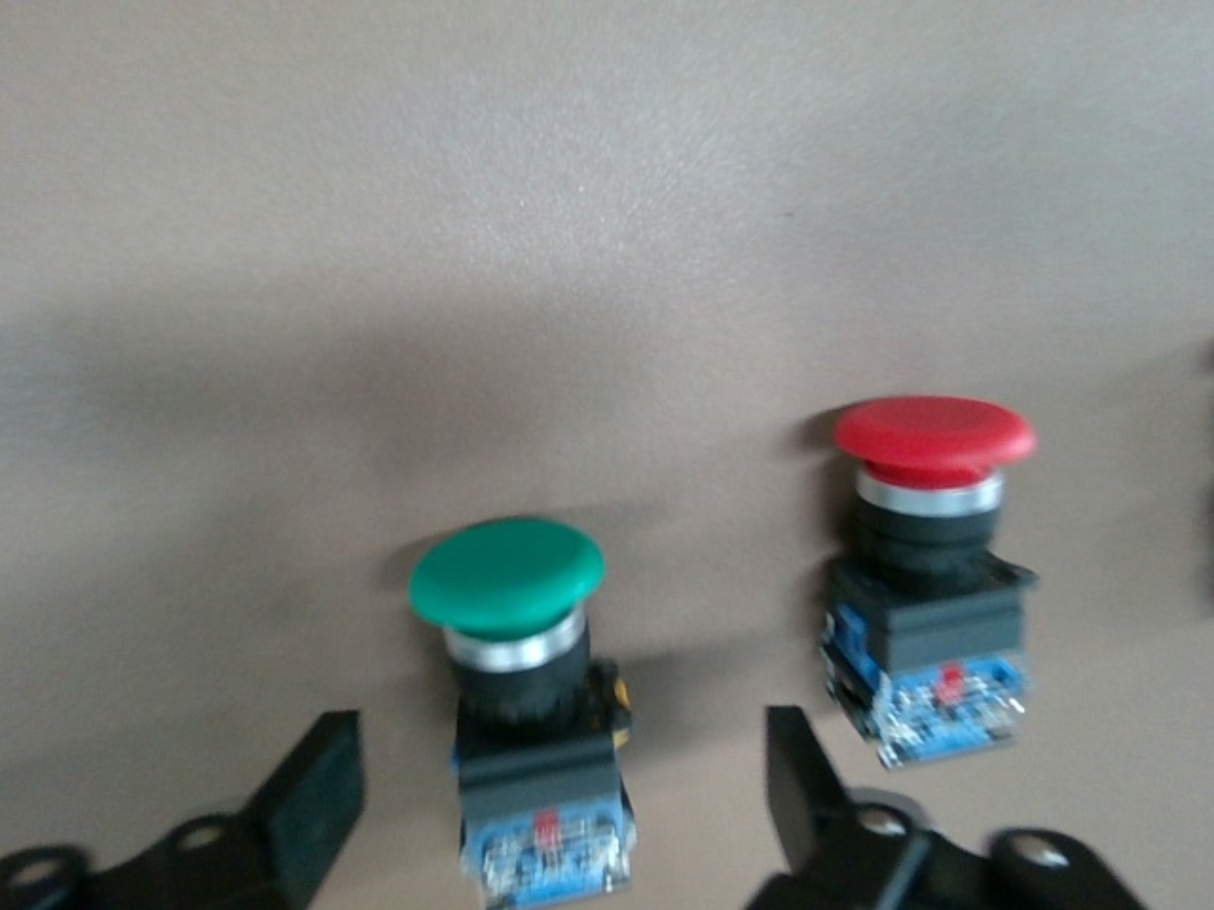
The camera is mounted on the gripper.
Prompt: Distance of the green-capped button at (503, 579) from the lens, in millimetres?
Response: About 138 millimetres.

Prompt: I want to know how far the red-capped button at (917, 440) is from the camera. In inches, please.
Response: About 5.6 inches.

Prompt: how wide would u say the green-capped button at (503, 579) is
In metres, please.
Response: About 0.037 metres.

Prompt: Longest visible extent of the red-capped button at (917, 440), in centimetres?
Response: About 3.7 centimetres.

